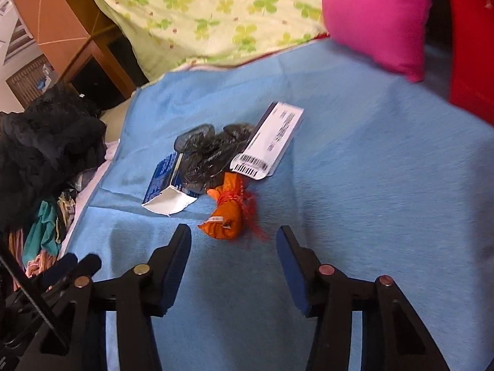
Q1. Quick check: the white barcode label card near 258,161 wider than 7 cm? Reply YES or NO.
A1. NO

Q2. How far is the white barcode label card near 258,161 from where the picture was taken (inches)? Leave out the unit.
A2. 8.4

